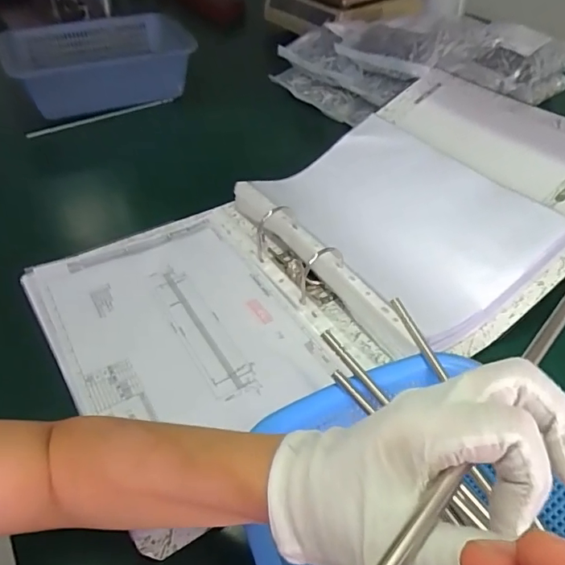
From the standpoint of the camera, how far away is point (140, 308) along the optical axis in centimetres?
47.6

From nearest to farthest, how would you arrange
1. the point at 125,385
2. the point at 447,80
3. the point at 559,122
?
the point at 125,385, the point at 559,122, the point at 447,80

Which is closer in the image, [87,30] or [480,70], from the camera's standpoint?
[480,70]

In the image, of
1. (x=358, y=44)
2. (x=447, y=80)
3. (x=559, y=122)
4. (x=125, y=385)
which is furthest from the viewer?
(x=358, y=44)

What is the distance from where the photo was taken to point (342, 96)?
0.767 meters

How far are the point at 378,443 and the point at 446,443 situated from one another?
0.027 meters

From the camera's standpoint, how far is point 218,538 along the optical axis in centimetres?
33.0

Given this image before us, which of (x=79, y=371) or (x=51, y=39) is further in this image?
(x=51, y=39)

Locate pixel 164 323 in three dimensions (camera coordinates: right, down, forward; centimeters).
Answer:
(-11.4, 4.0, 46.3)

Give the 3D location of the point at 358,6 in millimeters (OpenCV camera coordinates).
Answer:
(144, -526, 911)

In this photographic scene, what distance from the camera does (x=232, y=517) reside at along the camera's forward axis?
24.2cm

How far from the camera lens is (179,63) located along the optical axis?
0.808 metres

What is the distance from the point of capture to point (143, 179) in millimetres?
736

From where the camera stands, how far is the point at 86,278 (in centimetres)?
49.7

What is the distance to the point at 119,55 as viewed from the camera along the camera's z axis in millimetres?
788

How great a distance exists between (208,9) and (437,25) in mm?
585

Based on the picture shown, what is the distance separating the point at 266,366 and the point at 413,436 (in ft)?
0.845

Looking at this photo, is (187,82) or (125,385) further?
(187,82)

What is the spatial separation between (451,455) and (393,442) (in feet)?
0.071

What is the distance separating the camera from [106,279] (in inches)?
19.70

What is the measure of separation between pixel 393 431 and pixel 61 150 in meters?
0.679

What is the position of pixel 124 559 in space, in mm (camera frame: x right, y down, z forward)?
(-106, 185, 322)

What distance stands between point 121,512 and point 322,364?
0.213 metres
